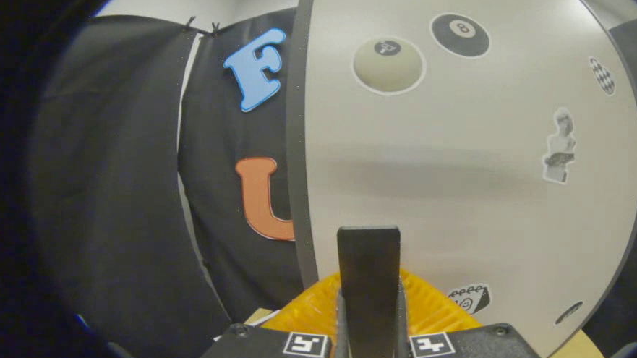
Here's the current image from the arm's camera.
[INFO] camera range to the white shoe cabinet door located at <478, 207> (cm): 13.2
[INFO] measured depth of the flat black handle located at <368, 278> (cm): 11.4
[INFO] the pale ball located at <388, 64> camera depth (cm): 14.0
